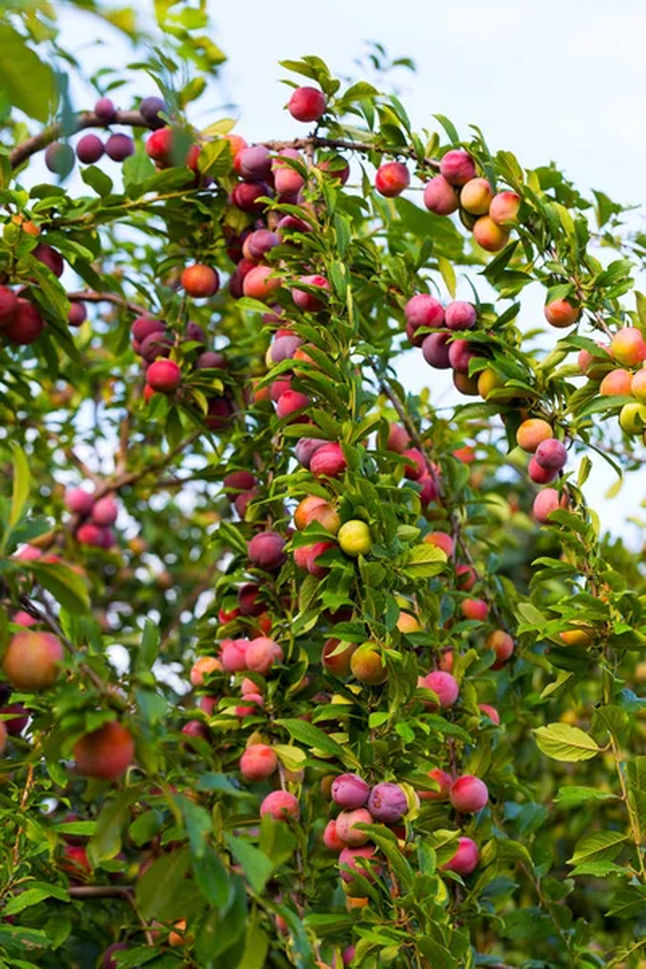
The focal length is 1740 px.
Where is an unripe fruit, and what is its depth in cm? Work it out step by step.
Location: (105, 751)
Opposite edges: (78, 769), (131, 735)
Span in the image = √((131 - 78)² + (769 - 735)²) = 63 px
Actual span ≈ 3.9 cm
Depth = focal length · actual span / span in the image = 1740 · 3.9 / 63 = 107.7 cm
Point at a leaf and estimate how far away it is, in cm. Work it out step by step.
Location: (20, 485)
Opposite edges: (13, 527), (21, 448)
Span in the image = √((21 - 13)² + (527 - 448)²) = 79 px
Actual span ≈ 4.9 cm
Depth = focal length · actual span / span in the image = 1740 · 4.9 / 79 = 107.9 cm
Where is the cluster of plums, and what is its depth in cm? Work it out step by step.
Location: (97, 144)
Opposite edges: (47, 167), (165, 104)
Span in the image = √((165 - 47)² + (167 - 104)²) = 134 px
Actual span ≈ 14.0 cm
Depth = focal length · actual span / span in the image = 1740 · 14.0 / 134 = 181.8 cm
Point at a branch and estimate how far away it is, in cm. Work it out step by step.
Location: (349, 147)
Opposite edges: (259, 142), (438, 162)
Span in the image = √((438 - 259)² + (162 - 142)²) = 180 px
Actual span ≈ 17.1 cm
Depth = focal length · actual span / span in the image = 1740 · 17.1 / 180 = 165.3 cm
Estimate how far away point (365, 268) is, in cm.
165.1
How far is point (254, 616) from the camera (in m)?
1.596
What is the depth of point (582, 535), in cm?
141.6
